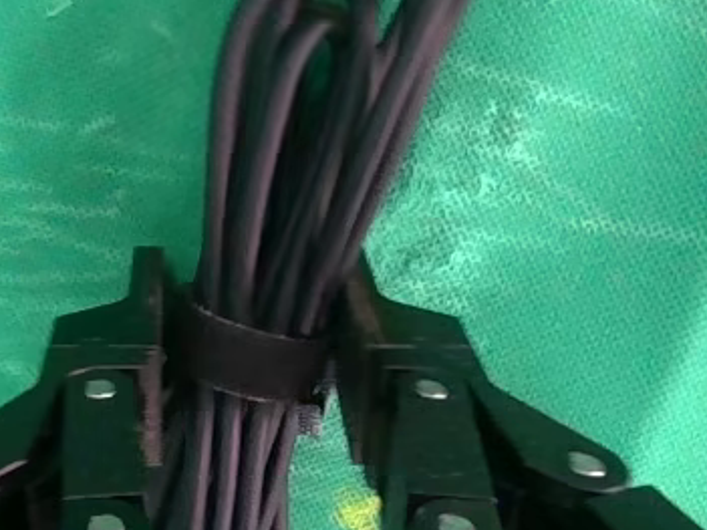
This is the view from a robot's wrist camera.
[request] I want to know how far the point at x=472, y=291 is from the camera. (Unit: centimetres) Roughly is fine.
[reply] Close to 18 cm.
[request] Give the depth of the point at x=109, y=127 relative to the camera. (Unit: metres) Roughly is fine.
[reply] Estimated at 0.16 m.
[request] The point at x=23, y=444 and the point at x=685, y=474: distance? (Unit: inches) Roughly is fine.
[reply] Approximately 5 in.
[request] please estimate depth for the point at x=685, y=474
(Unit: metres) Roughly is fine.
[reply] I'd say 0.19 m.
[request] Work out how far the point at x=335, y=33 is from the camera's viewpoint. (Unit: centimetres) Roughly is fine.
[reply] Around 14 cm.
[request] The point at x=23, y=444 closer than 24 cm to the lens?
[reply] Yes.
